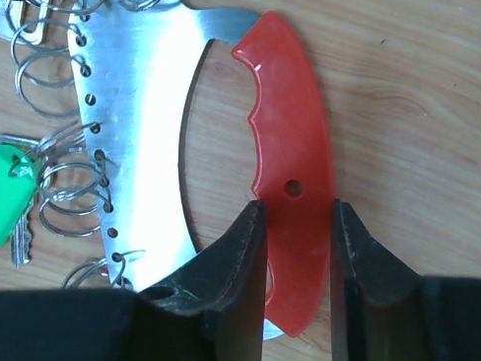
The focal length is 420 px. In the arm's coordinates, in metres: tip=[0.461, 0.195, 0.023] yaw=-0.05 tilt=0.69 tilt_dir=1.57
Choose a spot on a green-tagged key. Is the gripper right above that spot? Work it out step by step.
Green-tagged key: pixel (4, 183)
Going straight down, the gripper lands at: (280, 210)
Gap right in the image: about -0.105 m
Gap up in the image: about 0.009 m
Image right, in the arm's axes = (cos(yaw), sin(yaw)) = (cos(-0.05), sin(-0.05)) = (0.999, -0.050)
Image up, in the arm's axes = (-sin(yaw), cos(yaw)) = (0.050, 0.999)
Move = gap right * image right + gap up * image up = -0.105 * (0.999, -0.050) + 0.009 * (0.050, 0.999) = (-0.104, 0.014) m
New position = tip + move = (0.461, 0.195) + (-0.104, 0.014) = (0.357, 0.209) m
Distance to move = sqrt((-0.104)^2 + 0.014^2) = 0.105 m
Lined up (within 0.02 m)? 0.105 >= 0.02, so no
